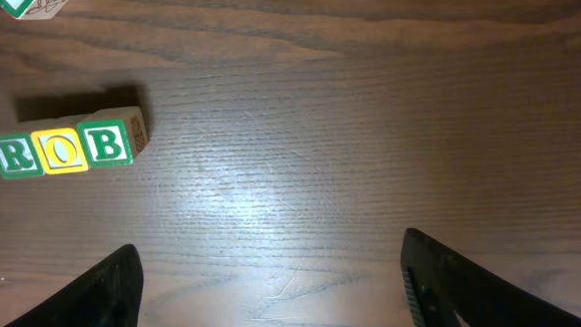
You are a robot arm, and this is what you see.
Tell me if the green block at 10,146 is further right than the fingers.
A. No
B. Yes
A
